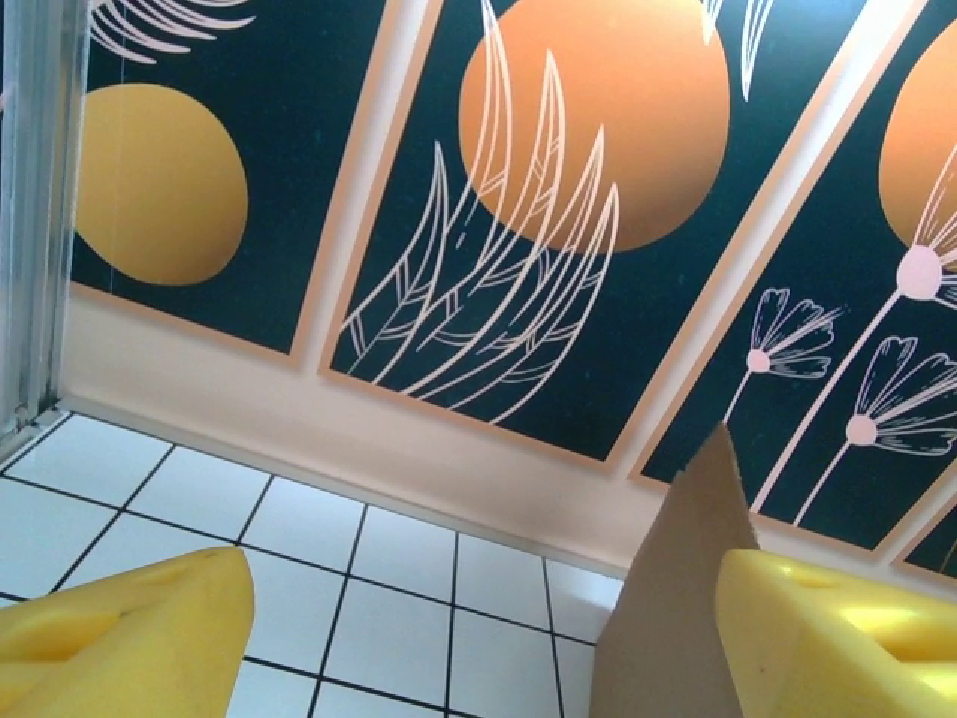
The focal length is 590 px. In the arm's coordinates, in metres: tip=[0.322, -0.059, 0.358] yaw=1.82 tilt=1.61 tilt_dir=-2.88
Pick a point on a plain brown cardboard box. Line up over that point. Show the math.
Plain brown cardboard box: at (660, 654)
Spot straight below the gripper: below the image
Error right in the image ≈ 0.206 m
Error up in the image ≈ 0.201 m
Image right, in the arm's axes = (cos(yaw), sin(yaw)) = (cos(1.82), sin(1.82)) = (-0.247, 0.969)
Image up, in the arm's axes = (-sin(yaw), cos(yaw)) = (-0.969, -0.247)
Move = error right × image right + error up × image up = 0.206 × (-0.247, 0.969) + 0.201 × (-0.969, -0.247) = (-0.246, 0.150) m
Target = tip + move = (0.322, -0.059) + (-0.246, 0.150) = (0.076, 0.091) m
Distance to move = √((-0.246)² + 0.150²) = 0.288 m
Lined up before moving (within 0.02 m)? 0.288 ≥ 0.02, so no
